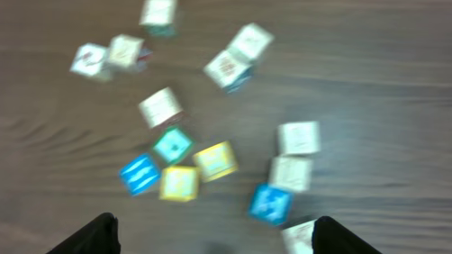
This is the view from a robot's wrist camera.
### My fingers vs the numbered block at (213, 159): how far apart, left to right?
left by 0.009 metres

### How far is the whitish cube at (87, 67) in front of your fingers, counting only the direction they point?
0.245 metres

### What is the projected distance from the fingertips to the numbered block at (213, 159) along the approach direction?
0.170 metres

### The whitish cube at (87, 67) is on the left or the right of the end effector?
left

